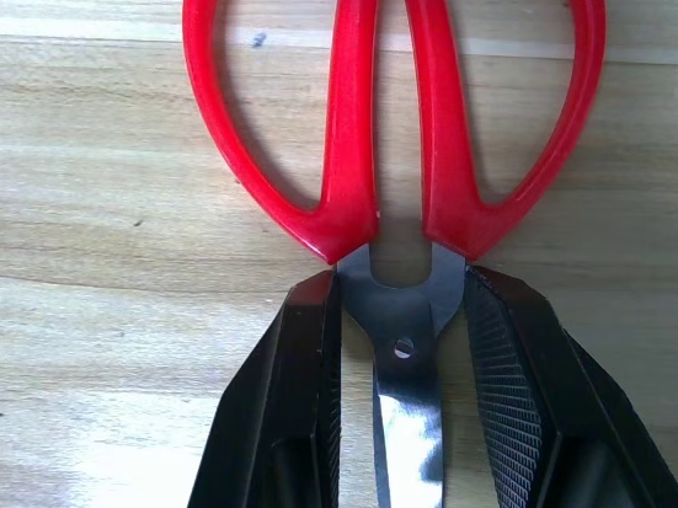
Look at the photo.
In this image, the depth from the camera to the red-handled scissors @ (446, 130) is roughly 10 cm.
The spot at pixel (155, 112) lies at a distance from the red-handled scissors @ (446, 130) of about 7 cm.
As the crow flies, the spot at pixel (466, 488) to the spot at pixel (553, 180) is 7 cm.
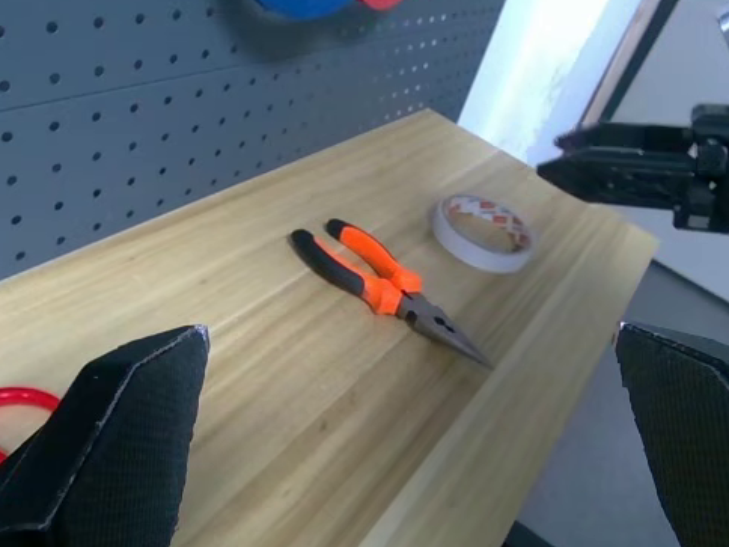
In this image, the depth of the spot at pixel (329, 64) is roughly 48 cm.
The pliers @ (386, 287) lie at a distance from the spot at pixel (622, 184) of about 16 cm.
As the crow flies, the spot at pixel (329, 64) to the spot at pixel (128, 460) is 45 cm.
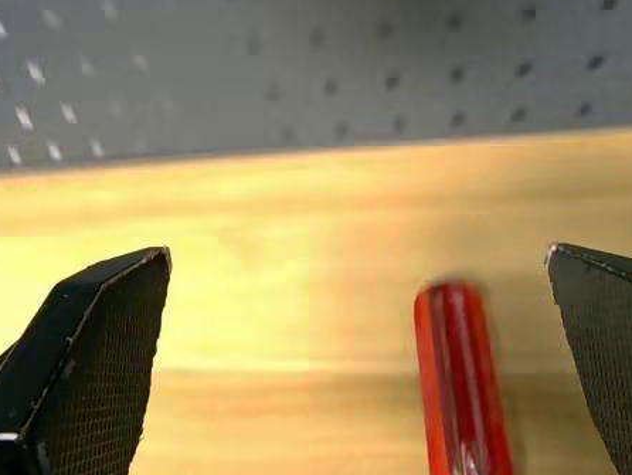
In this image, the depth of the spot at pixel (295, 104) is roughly 25 cm.
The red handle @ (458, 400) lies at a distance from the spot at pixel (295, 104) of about 14 cm.
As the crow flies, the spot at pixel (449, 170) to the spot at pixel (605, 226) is 6 cm.
